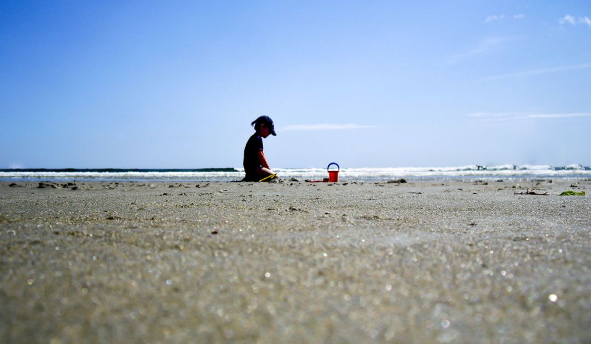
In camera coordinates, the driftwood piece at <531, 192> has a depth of 13.0 feet.
